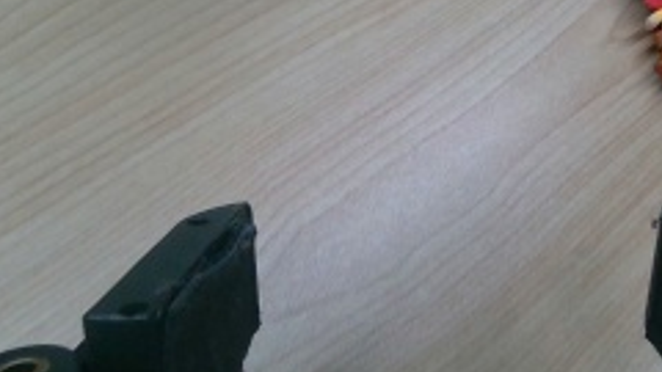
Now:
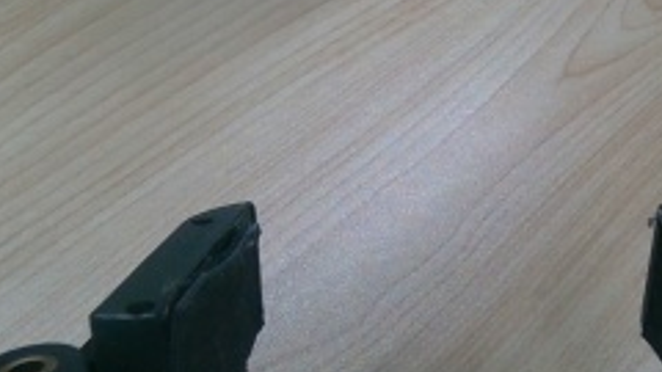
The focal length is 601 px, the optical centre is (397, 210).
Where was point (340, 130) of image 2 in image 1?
[379, 85]
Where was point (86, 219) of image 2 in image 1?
[123, 159]
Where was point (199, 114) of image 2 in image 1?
[238, 62]
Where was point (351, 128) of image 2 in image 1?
[390, 83]
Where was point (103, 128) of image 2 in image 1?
[142, 71]
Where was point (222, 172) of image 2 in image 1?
[259, 120]
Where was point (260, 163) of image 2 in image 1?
[298, 113]
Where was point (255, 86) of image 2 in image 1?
[294, 38]
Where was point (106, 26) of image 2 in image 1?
out of view
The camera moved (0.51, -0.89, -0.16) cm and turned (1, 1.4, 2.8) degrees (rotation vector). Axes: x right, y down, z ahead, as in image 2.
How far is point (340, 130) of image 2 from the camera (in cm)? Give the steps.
In image 1: (379, 85)
Lens distortion: small
With the camera's turn undone = (379, 85) rotated by (-1, -1.4, -2.8) degrees = (359, 97)
Disparity in y = 97 - 130 = -33 px
Pixels from centre = 97 - 210 = -113 px
Depth = (focal length × move down - pixels from centre × move ahead) / disparity = (601 × (-0.89) - (-113) × (-0.16)) / (-33) = (-534.89 - 18.08) / (-33) = -552.97 / (-33) = 16.8 cm
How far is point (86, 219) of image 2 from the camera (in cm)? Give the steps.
In image 1: (123, 159)
Lens distortion: small
With the camera's turn undone = (123, 159) rotated by (-1, -1.4, -2.8) degrees = (103, 183)
Disparity in y = 183 - 219 = -36 px
Pixels from centre = 183 - 210 = -27 px
Depth = (focal length × move down - pixels from centre × move ahead) / disparity = (601 × (-0.89) - (-27) × (-0.16)) / (-36) = (-534.89 - 4.32) / (-36) = -539.21 / (-36) = 15.0 cm
